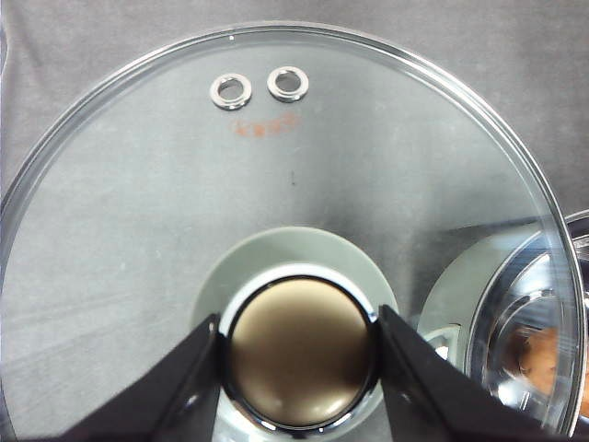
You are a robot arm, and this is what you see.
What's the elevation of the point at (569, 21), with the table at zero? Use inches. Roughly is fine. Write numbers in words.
zero inches

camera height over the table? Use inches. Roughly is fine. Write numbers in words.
seventeen inches

